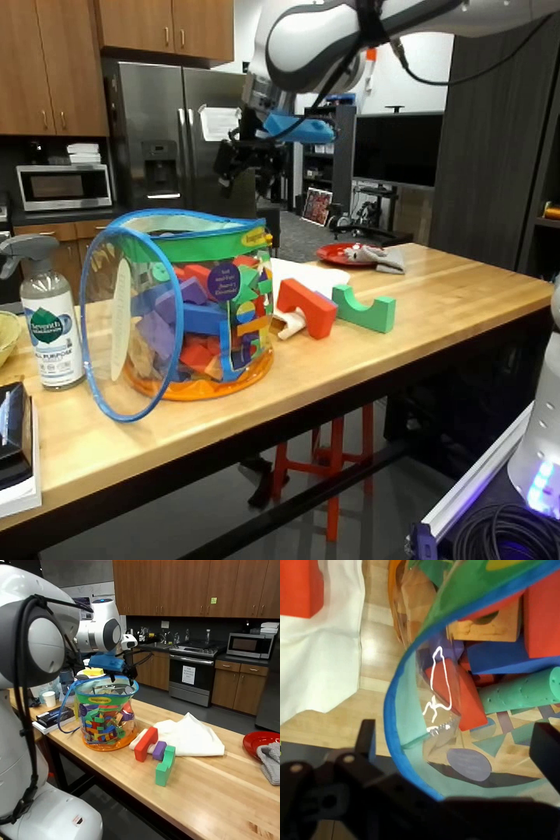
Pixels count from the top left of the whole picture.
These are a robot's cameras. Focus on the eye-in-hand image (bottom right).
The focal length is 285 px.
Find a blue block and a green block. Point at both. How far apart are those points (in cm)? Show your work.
Blue block: pixel (546, 664), depth ≈ 30.4 cm
Green block: pixel (523, 690), depth ≈ 32.0 cm
Gap across the image ≈ 3.3 cm
Depth gap = 32.0 − 30.4 = 1.6 cm
Straight-line distance = √(gap across the image² + depth gap²) = √(3.3² + 1.6²) = 3.7 cm
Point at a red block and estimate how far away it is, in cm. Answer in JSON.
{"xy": [458, 694], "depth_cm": 34.6}
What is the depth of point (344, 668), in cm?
47.0
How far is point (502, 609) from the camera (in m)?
0.281
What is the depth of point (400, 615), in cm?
37.5
